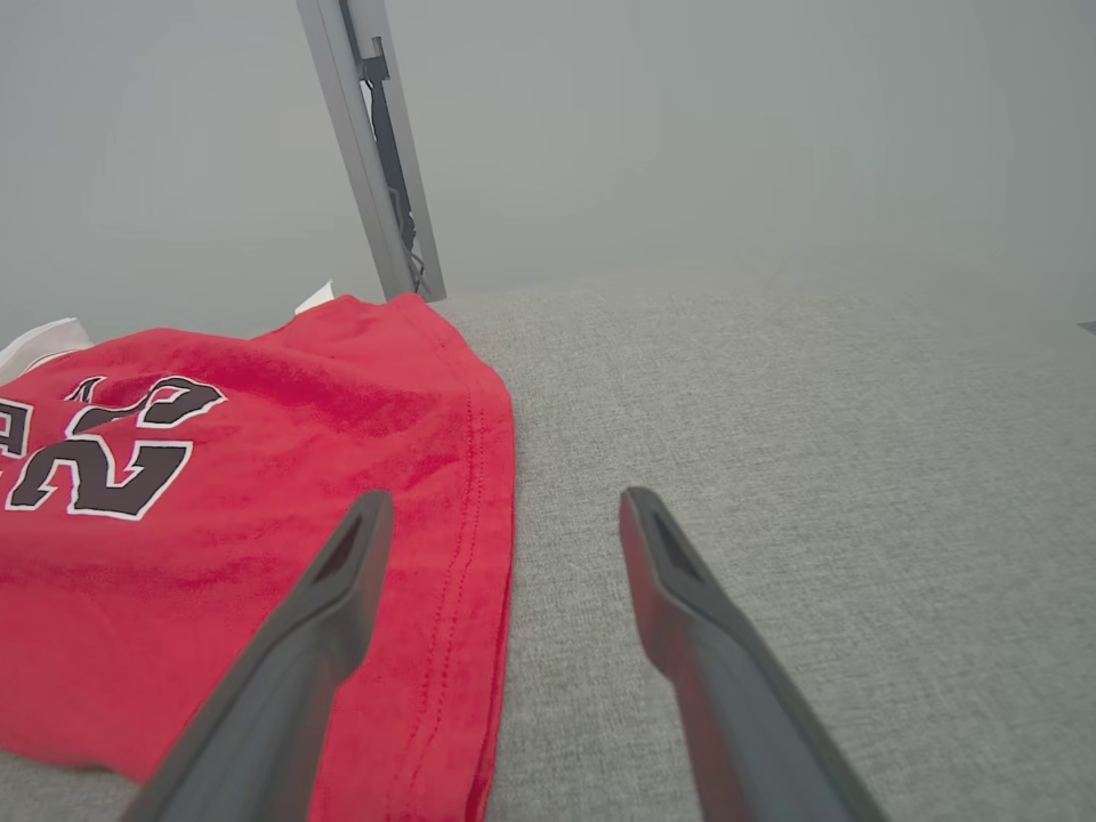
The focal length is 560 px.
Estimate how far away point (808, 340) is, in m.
0.258
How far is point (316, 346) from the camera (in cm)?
30.1
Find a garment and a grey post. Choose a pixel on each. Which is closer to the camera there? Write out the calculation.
Garment: pixel (146, 537), depth ≈ 19.1 cm
Grey post: pixel (373, 147), depth ≈ 56.6 cm
Comparison: 19.1 < 56.6
Answer: garment
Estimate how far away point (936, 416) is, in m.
0.207
